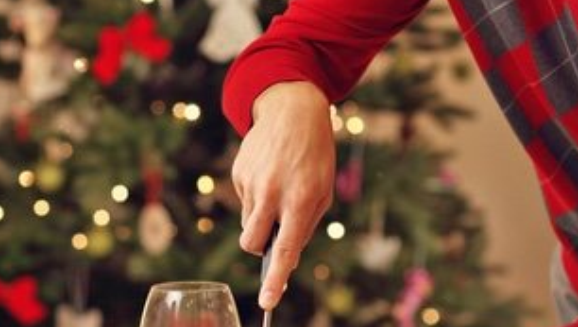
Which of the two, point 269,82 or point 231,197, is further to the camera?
point 231,197

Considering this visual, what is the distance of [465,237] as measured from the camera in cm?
425

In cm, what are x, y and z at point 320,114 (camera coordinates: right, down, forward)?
(4, -6, 199)

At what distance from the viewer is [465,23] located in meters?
2.28

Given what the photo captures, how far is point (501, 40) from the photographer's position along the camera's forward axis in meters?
2.24

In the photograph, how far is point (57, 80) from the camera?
3955 millimetres

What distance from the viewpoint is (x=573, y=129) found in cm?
222

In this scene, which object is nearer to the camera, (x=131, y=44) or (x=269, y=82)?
(x=269, y=82)

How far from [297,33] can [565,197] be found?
44 cm

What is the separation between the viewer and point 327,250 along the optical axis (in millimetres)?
3914

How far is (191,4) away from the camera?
12.8ft

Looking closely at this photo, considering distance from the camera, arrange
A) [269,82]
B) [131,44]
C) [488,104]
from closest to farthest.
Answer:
[269,82], [131,44], [488,104]

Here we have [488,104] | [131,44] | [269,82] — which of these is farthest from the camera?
[488,104]

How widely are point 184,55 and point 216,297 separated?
2.25 meters

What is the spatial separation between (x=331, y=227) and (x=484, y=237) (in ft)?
1.54

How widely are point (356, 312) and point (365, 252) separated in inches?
6.1

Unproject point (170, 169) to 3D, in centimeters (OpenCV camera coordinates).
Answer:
(-27, 1, 386)

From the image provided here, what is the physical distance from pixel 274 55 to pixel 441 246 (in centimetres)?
210

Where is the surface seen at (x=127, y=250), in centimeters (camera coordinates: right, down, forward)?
(-38, 20, 399)

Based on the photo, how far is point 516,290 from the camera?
502cm

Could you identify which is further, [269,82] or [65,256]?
[65,256]

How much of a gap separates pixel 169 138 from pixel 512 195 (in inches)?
59.3

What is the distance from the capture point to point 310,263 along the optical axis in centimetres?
395
